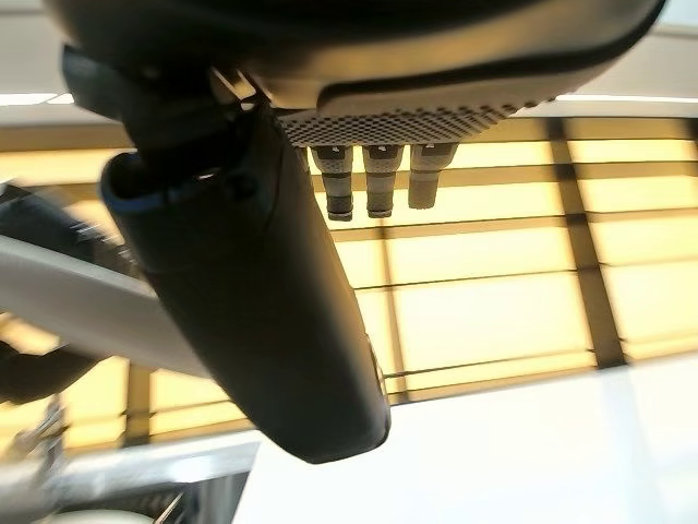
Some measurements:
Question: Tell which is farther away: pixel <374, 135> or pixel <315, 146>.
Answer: pixel <315, 146>

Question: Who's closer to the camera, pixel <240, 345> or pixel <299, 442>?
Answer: pixel <240, 345>

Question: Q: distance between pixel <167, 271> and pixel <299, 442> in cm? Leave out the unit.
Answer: 6.4

